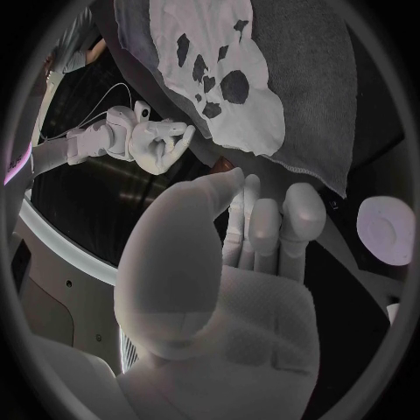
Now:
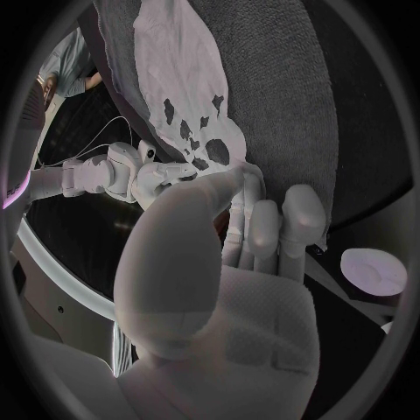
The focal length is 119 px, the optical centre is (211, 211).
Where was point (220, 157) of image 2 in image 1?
[237, 94]
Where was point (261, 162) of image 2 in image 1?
[282, 91]
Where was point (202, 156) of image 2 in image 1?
[216, 98]
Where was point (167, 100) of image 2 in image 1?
[183, 36]
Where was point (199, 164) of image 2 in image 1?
[211, 112]
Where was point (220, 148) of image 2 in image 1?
[238, 82]
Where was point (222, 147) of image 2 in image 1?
[241, 80]
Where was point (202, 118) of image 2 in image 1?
[221, 48]
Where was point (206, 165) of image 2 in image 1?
[219, 110]
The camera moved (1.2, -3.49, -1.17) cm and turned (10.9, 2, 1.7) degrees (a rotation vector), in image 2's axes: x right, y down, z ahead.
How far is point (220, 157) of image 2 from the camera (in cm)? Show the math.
Same point in image 1: (237, 94)
Lens distortion: too large to triangulate
Depth by eye ≈ 13.9 cm
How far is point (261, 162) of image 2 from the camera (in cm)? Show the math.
Same point in image 1: (282, 91)
Lens distortion: too large to triangulate
Depth by eye ≈ 9.8 cm
